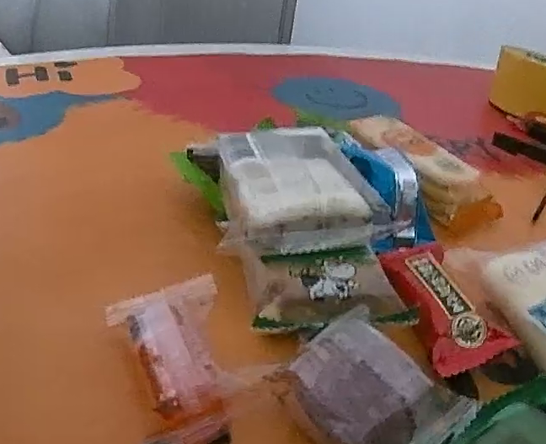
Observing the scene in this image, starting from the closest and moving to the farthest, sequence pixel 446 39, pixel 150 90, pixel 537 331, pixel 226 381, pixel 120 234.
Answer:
pixel 226 381 → pixel 537 331 → pixel 120 234 → pixel 150 90 → pixel 446 39

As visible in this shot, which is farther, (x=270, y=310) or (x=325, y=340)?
(x=270, y=310)

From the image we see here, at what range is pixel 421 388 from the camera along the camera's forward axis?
0.590 feet

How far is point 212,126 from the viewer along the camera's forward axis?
1.275ft

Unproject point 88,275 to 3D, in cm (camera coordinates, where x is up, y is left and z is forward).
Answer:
(-2.0, 7.6, 25.0)

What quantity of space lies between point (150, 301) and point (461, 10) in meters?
1.197

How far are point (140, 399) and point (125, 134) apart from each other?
8.18 inches

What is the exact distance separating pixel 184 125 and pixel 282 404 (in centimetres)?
22.9

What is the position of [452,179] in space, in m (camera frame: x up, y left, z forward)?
(0.024, -0.092, 0.315)

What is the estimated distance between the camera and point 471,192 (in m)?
0.317

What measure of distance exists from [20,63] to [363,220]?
1.165 feet

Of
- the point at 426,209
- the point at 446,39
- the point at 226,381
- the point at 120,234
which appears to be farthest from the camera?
the point at 446,39

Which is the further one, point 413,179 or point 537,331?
point 413,179

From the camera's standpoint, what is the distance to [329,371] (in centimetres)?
18.5

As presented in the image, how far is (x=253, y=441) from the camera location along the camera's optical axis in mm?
189

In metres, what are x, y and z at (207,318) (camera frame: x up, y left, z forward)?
(-0.036, 0.025, 0.236)

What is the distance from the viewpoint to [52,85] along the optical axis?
0.430 m

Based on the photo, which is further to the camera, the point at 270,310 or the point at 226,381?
the point at 270,310

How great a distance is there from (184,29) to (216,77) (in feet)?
5.268

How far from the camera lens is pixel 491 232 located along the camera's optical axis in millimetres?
324

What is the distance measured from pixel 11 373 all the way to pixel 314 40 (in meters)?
1.839

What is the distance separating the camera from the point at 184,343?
0.192m

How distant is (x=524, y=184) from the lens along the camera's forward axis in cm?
38.5
